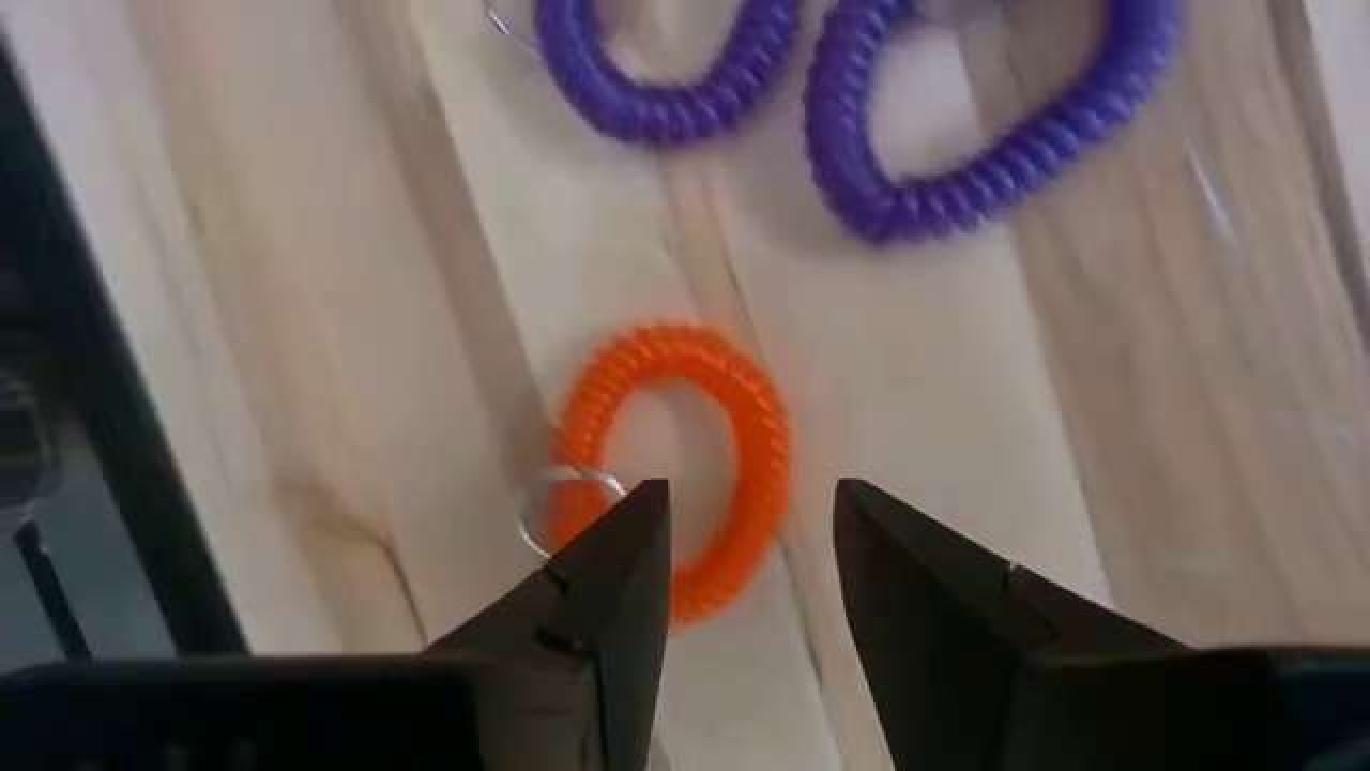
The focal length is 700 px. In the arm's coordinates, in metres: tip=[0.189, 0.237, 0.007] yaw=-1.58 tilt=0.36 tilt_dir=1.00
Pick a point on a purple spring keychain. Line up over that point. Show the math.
Purple spring keychain: at (921, 206)
Spot straight below the gripper: (784, 478)
Error right in the picture ~ 0.021 m
Error up in the picture ~ 0.046 m
Picture right, in the arm's axes = (cos(yaw), sin(yaw)) = (cos(-1.58), sin(-1.58)) = (-0.009, -1.000)
Picture up, in the arm's axes = (-sin(yaw), cos(yaw)) = (1.000, -0.009)
Move = error right * picture right + error up * picture up = 0.021 * (-0.009, -1.000) + 0.046 * (1.000, -0.009) = (0.046, -0.021) m
Target = tip + move = (0.189, 0.237) + (0.046, -0.021) = (0.235, 0.216) m
Distance to move = sqrt(0.046**2 + (-0.021)**2) = 0.051 m
Already lined up (within 0.02 m)? 0.051 >= 0.02, so no
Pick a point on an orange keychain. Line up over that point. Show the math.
Orange keychain: at (673, 352)
Spot straight below the gripper: (784, 478)
Error right in the picture ~ -0.020 m
Error up in the picture ~ 0.022 m
Picture right, in the arm's axes = (cos(yaw), sin(yaw)) = (cos(-1.58), sin(-1.58)) = (-0.009, -1.000)
Picture up, in the arm's axes = (-sin(yaw), cos(yaw)) = (1.000, -0.009)
Move = error right * picture right + error up * picture up = -0.020 * (-0.009, -1.000) + 0.022 * (1.000, -0.009) = (0.022, 0.020) m
Target = tip + move = (0.189, 0.237) + (0.022, 0.020) = (0.211, 0.257) m
Distance to move = sqrt(0.022**2 + 0.020**2) = 0.030 m
Already lined up (within 0.02 m)? 0.030 >= 0.02, so no
